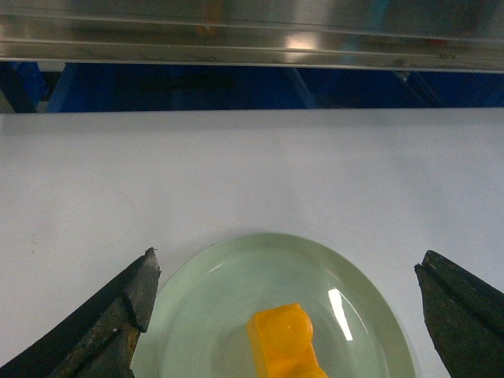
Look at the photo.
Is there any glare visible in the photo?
Yes, there is a bright white streak of reflected light to the right of the orange object.

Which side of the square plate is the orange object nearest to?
The plate is round rather than square, and the orange object is toward the bottom of the visible part.

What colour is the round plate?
The plate is a pale green.

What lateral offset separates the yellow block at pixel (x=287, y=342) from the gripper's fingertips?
Lining my fingers up with the yellow block at pixel (x=287, y=342) takes a sideways move of 0.8 cm to the right.

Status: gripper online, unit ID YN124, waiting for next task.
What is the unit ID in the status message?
YN124

